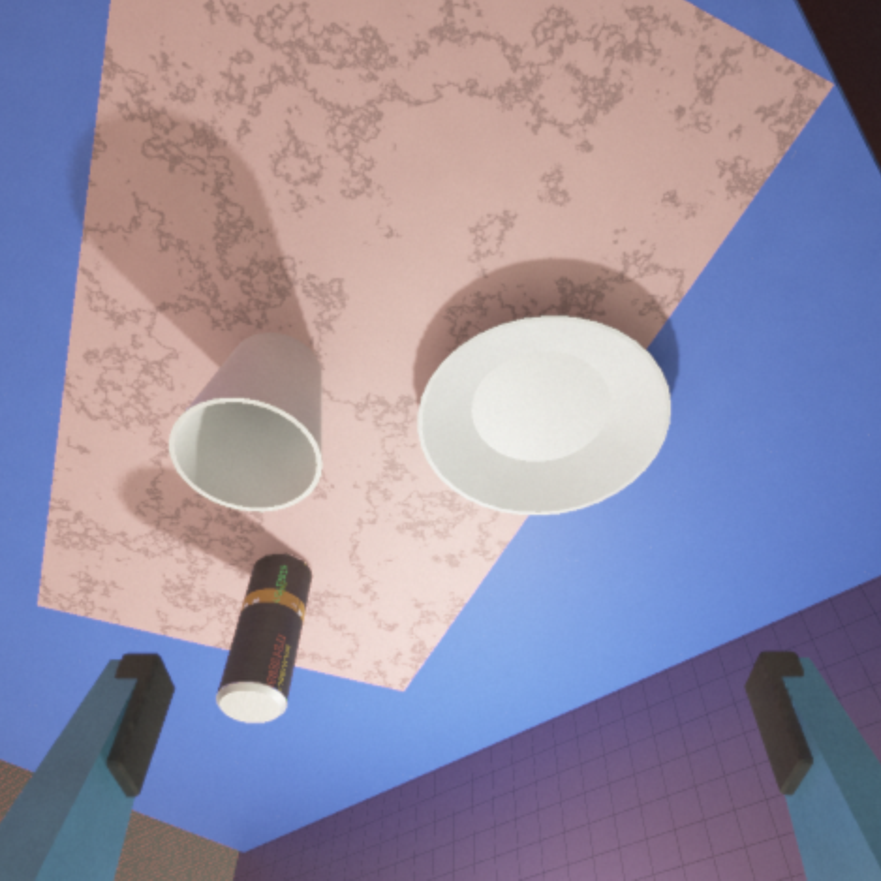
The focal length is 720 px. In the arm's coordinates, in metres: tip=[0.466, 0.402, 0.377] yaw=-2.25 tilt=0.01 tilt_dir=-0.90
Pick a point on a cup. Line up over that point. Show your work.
Cup: pixel (250, 436)
Spot straight below the gripper: (458, 122)
Error right in the image ~ -0.145 m
Error up in the image ~ -0.201 m
Image right, in the arm's axes = (cos(yaw), sin(yaw)) = (cos(-2.25), sin(-2.25)) = (-0.628, -0.778)
Image up, in the arm's axes = (-sin(yaw), cos(yaw)) = (0.778, -0.628)
Move = error right * image right + error up * image up = -0.145 * (-0.628, -0.778) + (-0.201) * (0.778, -0.628) = (-0.065, 0.239) m
Goal = tip + move = (0.466, 0.402) + (-0.065, 0.239) = (0.401, 0.641) m
Length of the move = sqrt((-0.065)**2 + 0.239**2) = 0.248 m
Lined up before moving (within 0.02 m)? 0.248 >= 0.02, so no
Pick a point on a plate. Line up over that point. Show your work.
Plate: pixel (543, 416)
Spot straight below the gripper: (458, 122)
Error right in the image ~ 0.065 m
Error up in the image ~ -0.207 m
Image right, in the arm's axes = (cos(yaw), sin(yaw)) = (cos(-2.25), sin(-2.25)) = (-0.628, -0.778)
Image up, in the arm's axes = (-sin(yaw), cos(yaw)) = (0.778, -0.628)
Move = error right * image right + error up * image up = 0.065 * (-0.628, -0.778) + (-0.207) * (0.778, -0.628) = (-0.202, 0.079) m
Goal = tip + move = (0.466, 0.402) + (-0.202, 0.079) = (0.264, 0.481) m
Length of the move = sqrt((-0.202)**2 + 0.079**2) = 0.217 m
Lined up before moving (within 0.02 m)? 0.217 >= 0.02, so no
